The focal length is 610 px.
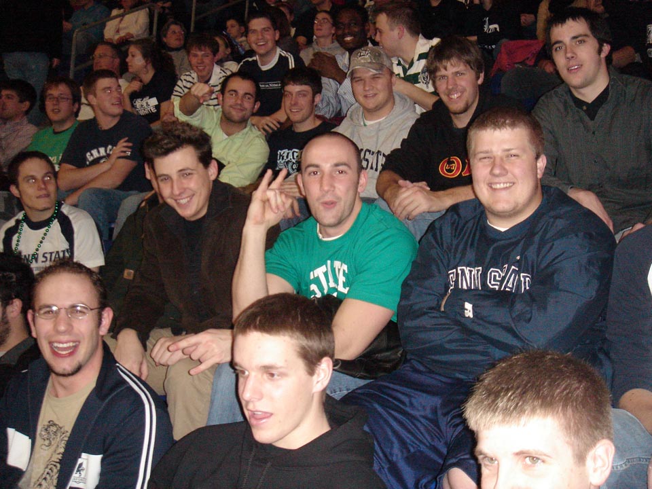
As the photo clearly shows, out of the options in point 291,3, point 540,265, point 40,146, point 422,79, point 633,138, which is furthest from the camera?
point 291,3

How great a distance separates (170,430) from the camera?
2.16 meters

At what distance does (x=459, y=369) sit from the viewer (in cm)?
217

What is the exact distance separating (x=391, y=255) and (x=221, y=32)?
637cm

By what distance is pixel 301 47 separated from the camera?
25.9 feet

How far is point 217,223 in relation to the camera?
118 inches

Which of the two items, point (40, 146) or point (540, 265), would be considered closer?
point (540, 265)

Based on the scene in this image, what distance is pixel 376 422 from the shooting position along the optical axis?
2127mm

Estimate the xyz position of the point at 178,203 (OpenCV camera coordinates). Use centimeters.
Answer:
(-74, -21, 308)

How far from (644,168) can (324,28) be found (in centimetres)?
459

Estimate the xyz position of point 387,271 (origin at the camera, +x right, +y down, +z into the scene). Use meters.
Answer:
(0.25, 0.11, 2.45)

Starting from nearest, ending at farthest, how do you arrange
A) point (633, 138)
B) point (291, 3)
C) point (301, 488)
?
1. point (301, 488)
2. point (633, 138)
3. point (291, 3)

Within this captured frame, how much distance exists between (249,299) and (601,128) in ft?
6.44

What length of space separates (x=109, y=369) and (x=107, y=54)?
5929 mm

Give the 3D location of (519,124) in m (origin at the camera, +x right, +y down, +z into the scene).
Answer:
(0.73, -0.45, 2.29)

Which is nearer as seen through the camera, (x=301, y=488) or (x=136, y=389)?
(x=301, y=488)

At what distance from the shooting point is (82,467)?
212cm

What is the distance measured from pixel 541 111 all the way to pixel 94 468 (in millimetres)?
2703

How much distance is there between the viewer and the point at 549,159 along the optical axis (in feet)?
10.5

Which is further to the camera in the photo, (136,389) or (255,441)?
(136,389)

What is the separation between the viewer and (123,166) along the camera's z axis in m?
4.78

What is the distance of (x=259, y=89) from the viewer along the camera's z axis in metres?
5.24

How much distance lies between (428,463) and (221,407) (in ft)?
2.59
